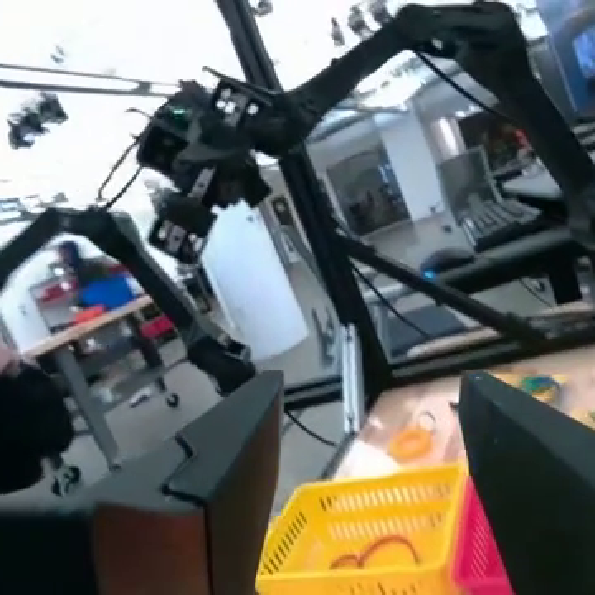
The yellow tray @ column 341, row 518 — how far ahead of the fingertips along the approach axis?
26.3 centimeters.
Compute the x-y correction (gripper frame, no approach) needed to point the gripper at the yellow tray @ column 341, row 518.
Right: 0.6 centimeters, down: 27.7 centimeters.
